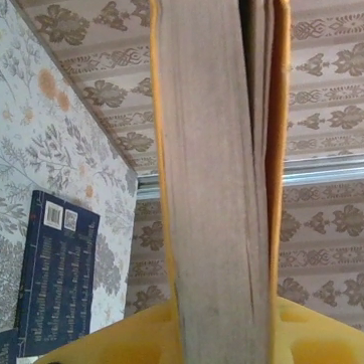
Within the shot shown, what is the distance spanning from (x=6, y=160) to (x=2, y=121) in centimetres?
4.3

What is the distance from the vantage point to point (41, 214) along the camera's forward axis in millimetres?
485

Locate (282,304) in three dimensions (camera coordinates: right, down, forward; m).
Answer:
(0.022, 0.027, 0.083)

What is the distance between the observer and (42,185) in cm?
50.9

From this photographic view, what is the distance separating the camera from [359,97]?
25.32 inches

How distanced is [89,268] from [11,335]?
171 mm

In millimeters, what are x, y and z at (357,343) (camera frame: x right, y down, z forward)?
(31, 28, 66)

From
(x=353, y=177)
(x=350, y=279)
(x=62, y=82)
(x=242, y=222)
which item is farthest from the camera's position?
(x=353, y=177)

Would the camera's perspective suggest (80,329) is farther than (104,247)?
No

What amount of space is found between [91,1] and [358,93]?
44.0 centimetres

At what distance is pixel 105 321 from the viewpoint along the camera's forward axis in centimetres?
64.0

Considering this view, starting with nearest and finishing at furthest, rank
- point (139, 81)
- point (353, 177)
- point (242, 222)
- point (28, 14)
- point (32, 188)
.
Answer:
point (242, 222) → point (32, 188) → point (28, 14) → point (139, 81) → point (353, 177)

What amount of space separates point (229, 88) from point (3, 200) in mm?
432

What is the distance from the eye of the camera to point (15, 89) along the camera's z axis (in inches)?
18.57

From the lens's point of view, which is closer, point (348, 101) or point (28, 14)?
point (28, 14)

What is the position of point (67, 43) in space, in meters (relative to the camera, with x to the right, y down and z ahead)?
(-0.163, -0.200, 0.575)

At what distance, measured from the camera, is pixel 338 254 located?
73.1 centimetres

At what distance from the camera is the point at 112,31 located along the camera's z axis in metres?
0.553

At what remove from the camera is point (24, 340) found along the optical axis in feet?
1.421

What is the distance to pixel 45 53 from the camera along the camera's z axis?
540 mm

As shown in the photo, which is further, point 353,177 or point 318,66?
point 353,177

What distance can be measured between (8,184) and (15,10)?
0.704ft

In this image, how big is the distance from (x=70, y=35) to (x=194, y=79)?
0.566 metres
